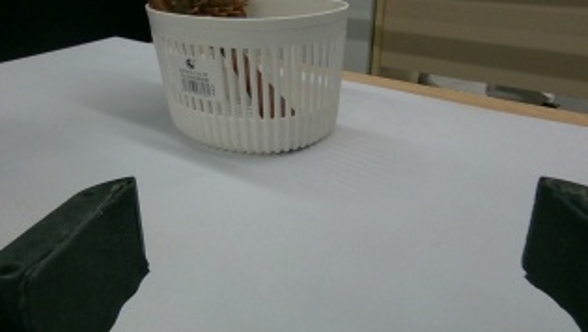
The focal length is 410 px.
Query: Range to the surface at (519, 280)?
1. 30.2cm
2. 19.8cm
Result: 2. 19.8cm
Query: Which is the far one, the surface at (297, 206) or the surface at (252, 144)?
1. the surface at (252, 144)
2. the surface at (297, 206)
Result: 1. the surface at (252, 144)
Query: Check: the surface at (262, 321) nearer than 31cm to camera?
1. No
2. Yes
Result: 2. Yes
